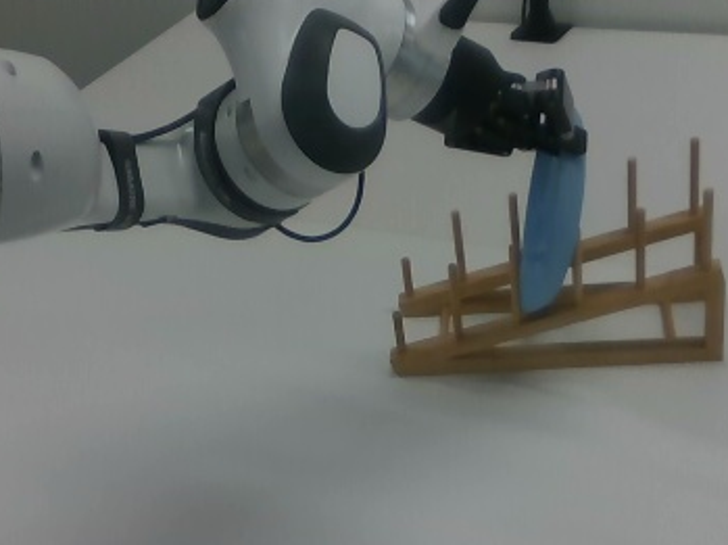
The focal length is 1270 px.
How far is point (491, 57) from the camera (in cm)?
97.4
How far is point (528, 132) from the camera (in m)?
1.02
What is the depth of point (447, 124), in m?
0.97
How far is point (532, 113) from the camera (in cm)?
101.9
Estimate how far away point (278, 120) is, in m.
0.82
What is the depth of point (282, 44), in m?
0.83
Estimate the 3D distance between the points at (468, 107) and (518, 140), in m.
0.10
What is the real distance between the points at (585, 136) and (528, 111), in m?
0.08
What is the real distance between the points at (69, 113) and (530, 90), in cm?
41.2
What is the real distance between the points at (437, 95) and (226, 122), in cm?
17.7
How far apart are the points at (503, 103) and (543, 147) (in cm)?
8.6
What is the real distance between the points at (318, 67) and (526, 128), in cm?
24.5
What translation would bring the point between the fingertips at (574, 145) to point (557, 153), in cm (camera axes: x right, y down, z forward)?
-1.5, 0.8, -0.5
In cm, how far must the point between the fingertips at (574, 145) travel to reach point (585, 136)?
2.2
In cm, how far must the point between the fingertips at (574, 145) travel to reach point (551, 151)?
2.4
